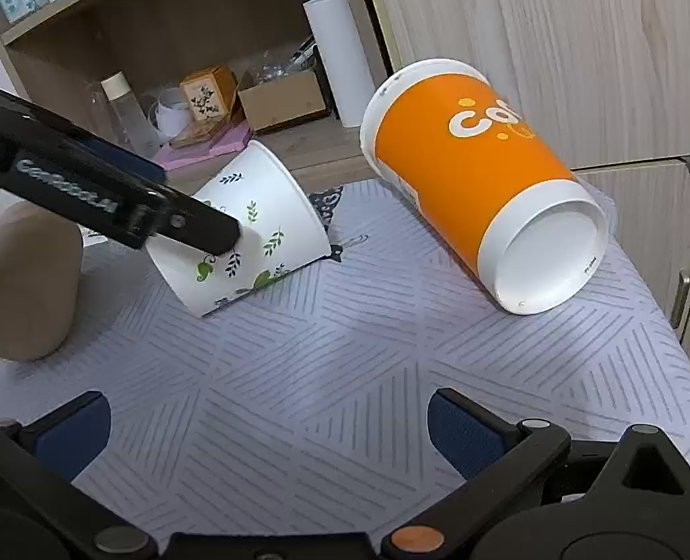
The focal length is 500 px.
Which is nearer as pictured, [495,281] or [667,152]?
[495,281]

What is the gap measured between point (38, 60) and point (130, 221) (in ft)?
2.120

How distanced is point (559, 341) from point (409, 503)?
0.297 feet

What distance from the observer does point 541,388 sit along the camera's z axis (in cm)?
17.9

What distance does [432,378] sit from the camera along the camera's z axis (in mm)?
197

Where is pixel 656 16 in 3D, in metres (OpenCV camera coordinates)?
(0.340, -0.270, 0.399)

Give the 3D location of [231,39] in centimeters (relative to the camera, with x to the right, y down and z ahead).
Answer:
(-18.1, -41.3, 77.2)

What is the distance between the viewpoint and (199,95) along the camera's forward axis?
0.750m

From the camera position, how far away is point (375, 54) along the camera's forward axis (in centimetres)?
53.5

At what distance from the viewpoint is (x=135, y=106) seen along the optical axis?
73.4 centimetres

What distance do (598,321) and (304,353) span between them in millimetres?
132

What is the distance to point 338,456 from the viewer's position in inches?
7.02

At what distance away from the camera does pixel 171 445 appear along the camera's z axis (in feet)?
0.650

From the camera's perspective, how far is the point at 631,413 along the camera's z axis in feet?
0.520

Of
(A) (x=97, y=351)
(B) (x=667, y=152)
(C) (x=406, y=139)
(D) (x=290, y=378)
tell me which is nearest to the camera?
(D) (x=290, y=378)

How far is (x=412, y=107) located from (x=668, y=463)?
0.211 m

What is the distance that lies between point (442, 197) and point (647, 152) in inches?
17.10

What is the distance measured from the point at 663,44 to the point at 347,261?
0.448m

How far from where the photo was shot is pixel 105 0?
2.326 ft

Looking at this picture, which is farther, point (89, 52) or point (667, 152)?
point (89, 52)

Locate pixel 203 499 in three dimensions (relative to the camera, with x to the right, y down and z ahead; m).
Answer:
(-0.052, 0.085, 0.173)

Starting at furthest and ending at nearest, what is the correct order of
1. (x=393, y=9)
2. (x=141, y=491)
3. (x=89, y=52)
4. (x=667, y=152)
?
1. (x=89, y=52)
2. (x=667, y=152)
3. (x=393, y=9)
4. (x=141, y=491)

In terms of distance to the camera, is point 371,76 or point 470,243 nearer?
point 470,243
